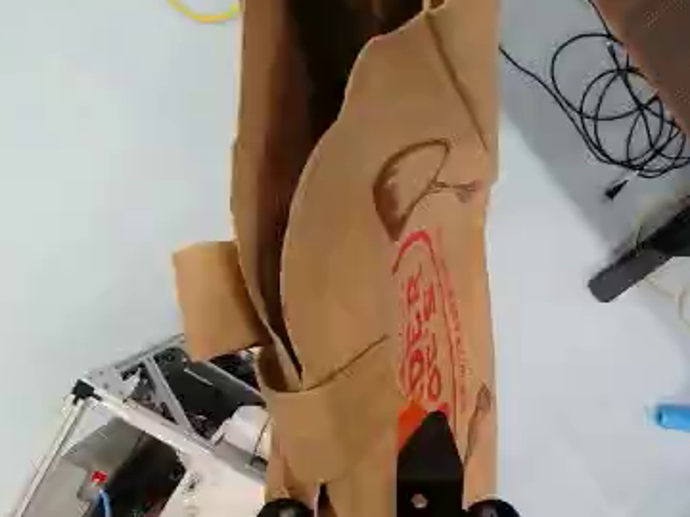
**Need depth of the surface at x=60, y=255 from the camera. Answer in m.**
approximately 1.170 metres

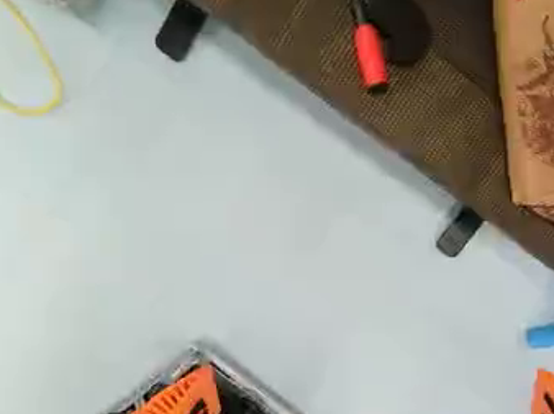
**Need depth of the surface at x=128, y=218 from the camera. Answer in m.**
approximately 1.174 metres

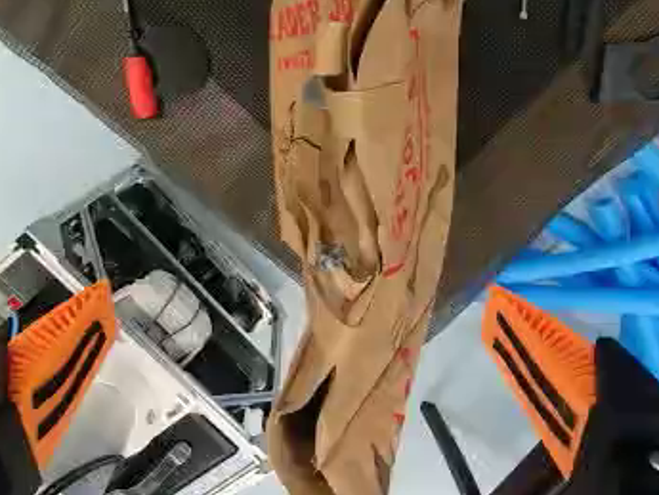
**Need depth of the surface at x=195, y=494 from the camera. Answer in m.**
approximately 0.846 metres

